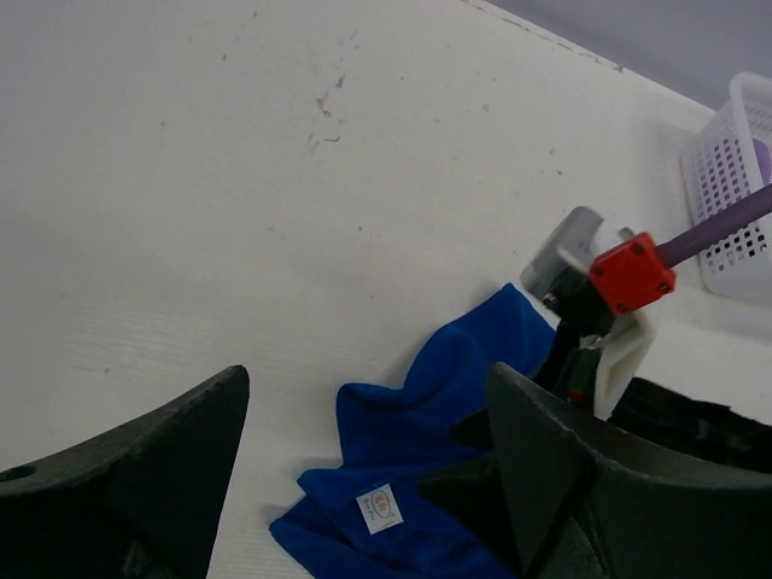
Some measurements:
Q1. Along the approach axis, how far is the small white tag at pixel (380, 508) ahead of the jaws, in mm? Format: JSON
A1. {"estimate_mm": 27}

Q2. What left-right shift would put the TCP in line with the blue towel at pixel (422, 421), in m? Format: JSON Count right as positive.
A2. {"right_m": 0.031}

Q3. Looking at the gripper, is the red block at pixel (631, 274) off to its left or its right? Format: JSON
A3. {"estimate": "right"}

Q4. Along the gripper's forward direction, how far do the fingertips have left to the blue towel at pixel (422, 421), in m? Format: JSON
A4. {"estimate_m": 0.090}

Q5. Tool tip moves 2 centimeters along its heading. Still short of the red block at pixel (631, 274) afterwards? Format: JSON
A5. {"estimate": false}

